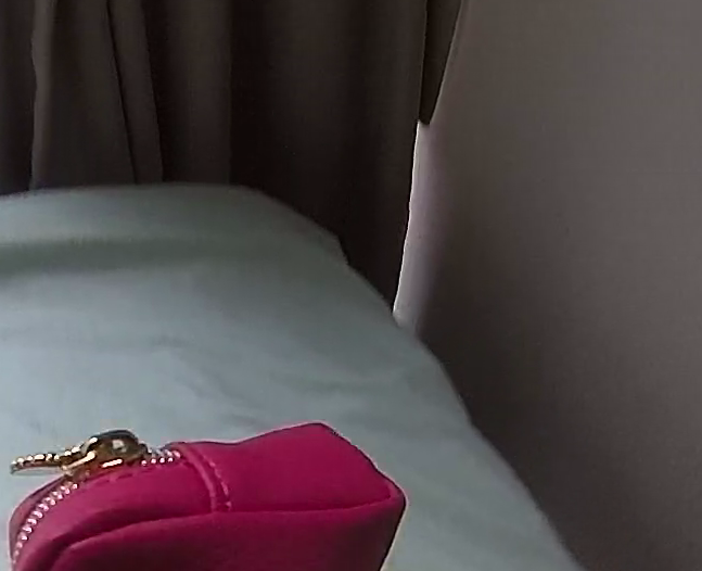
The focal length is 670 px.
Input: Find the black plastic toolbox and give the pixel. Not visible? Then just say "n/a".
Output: n/a
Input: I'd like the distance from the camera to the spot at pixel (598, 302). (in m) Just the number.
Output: 0.557
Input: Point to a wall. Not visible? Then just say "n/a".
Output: (696, 287)
